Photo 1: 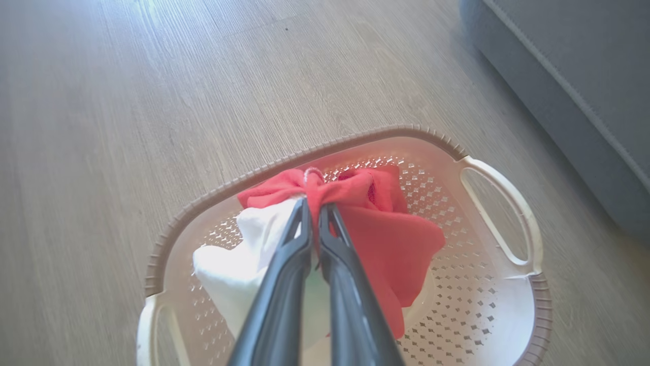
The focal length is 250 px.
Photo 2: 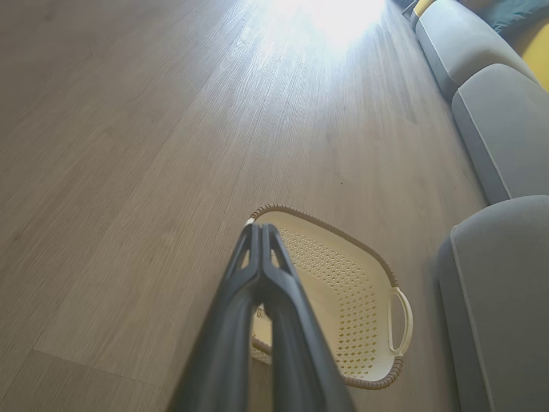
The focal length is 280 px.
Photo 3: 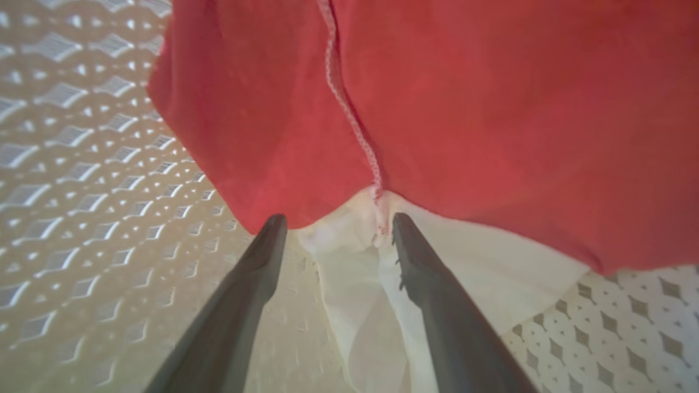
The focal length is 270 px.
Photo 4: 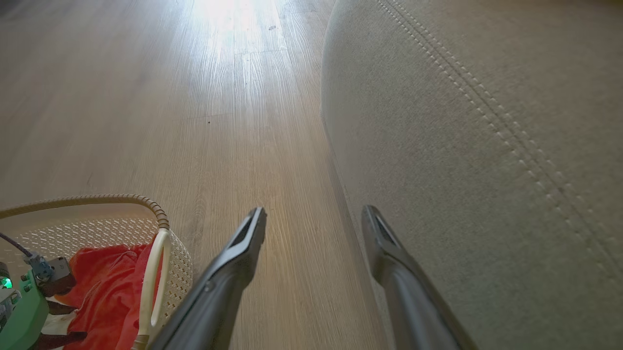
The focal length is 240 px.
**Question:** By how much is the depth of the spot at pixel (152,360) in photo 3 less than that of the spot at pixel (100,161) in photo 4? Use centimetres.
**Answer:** 43.3

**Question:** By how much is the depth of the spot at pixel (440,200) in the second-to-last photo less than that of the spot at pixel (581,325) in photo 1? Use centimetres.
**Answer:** 20.3

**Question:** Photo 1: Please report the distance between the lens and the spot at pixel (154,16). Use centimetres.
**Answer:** 44.2

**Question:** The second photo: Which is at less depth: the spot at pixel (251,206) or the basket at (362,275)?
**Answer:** basket at (362,275)

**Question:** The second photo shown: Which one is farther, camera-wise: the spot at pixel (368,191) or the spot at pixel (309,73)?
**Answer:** spot at pixel (309,73)

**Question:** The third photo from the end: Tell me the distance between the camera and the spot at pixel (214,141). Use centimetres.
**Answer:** 70.7

